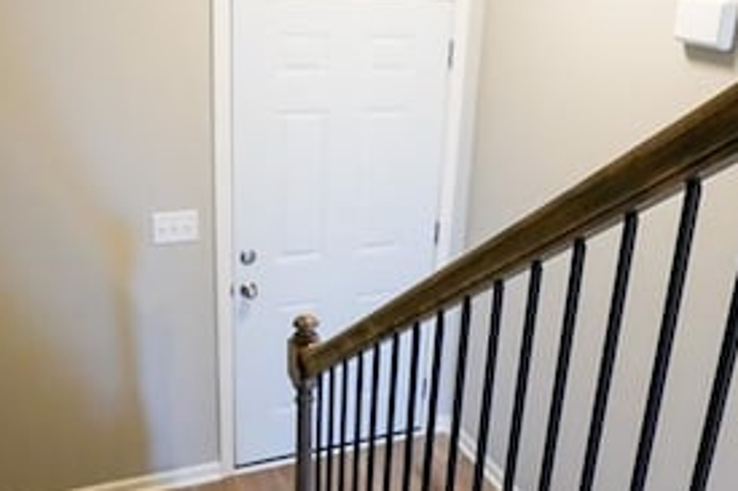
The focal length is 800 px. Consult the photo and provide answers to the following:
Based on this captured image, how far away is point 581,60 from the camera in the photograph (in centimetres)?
272

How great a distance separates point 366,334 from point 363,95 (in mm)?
1734

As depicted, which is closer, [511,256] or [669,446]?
[511,256]

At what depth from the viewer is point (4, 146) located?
2.76 meters

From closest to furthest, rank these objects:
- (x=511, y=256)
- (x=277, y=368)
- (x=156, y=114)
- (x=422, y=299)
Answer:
(x=511, y=256) < (x=422, y=299) < (x=156, y=114) < (x=277, y=368)

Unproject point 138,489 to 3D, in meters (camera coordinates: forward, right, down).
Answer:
(3.41, -0.94, 1.00)

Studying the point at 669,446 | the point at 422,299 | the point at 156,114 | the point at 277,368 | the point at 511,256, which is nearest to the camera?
the point at 511,256

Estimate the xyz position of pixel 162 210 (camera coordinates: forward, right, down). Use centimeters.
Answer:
(304, -76, -14)

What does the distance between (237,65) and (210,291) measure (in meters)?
0.89

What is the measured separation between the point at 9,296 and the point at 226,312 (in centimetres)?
79

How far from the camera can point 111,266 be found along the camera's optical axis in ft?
9.96

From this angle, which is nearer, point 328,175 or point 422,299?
point 422,299

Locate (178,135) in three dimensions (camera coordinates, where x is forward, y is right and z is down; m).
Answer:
(2.97, -0.69, -0.41)

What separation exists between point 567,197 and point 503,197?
232 centimetres

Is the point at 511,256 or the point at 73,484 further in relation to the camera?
the point at 73,484

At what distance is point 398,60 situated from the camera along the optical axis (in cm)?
319

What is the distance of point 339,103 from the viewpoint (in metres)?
3.18

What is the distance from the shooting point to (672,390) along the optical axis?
2.41 m

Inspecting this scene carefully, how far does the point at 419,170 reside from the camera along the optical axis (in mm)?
3413

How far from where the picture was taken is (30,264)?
2.92 metres

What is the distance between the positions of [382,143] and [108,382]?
1.43 metres

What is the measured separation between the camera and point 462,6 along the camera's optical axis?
126 inches

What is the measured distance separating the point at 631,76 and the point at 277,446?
86.8 inches
